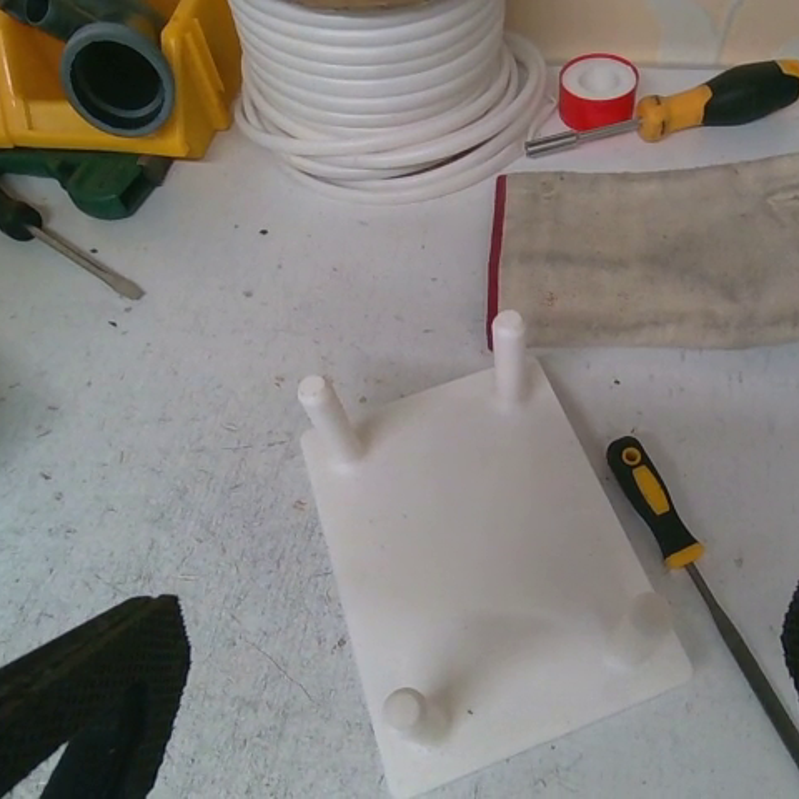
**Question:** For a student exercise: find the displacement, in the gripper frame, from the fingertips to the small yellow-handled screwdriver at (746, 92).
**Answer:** right: 16.5 cm, then up: 6.2 cm, then forward: 37.0 cm

